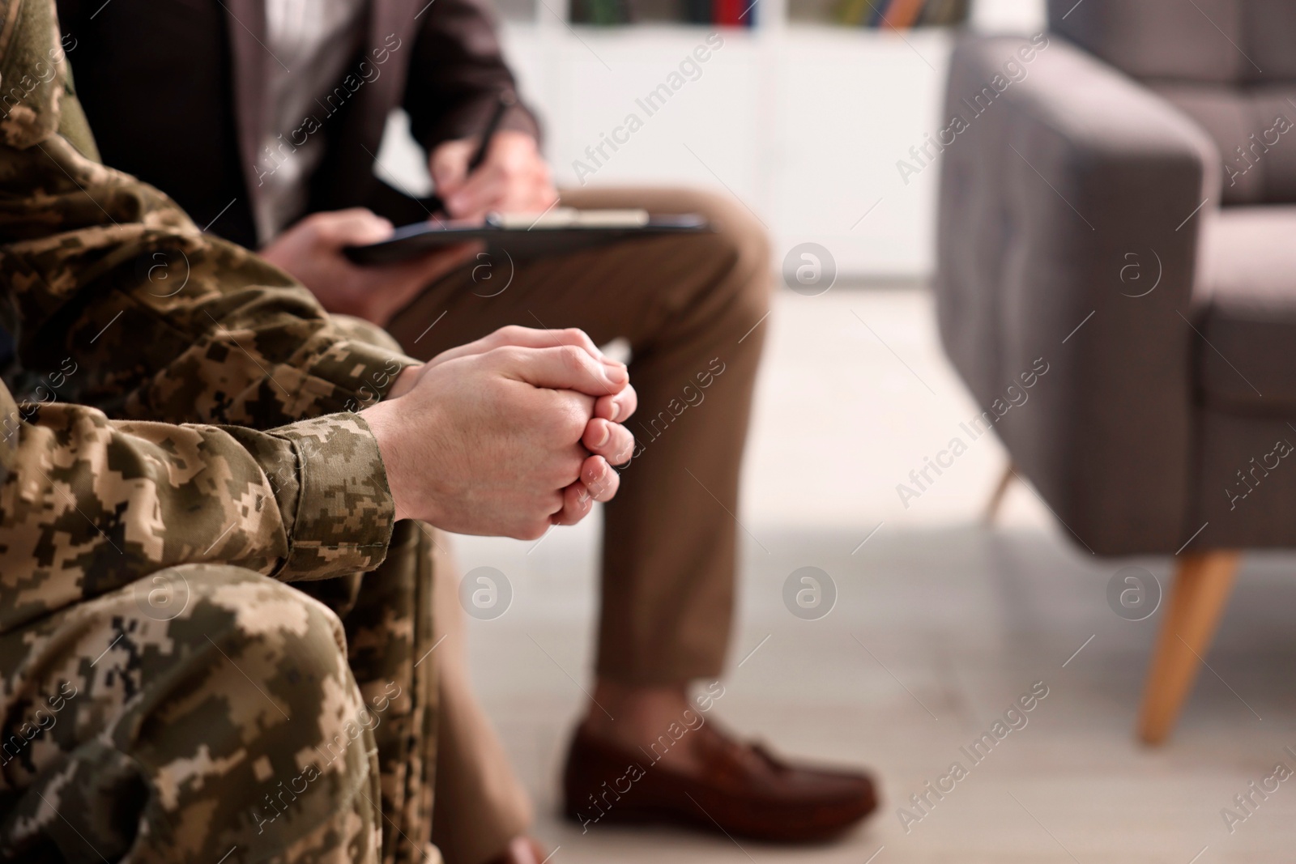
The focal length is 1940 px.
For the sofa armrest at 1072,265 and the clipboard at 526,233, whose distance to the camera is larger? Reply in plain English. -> Looks like the sofa armrest.
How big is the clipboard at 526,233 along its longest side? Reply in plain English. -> Looks like 0.27 m.
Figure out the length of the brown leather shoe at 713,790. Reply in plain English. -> About 0.26 m, I think.
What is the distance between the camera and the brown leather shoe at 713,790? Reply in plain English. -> 1.61 m or so.
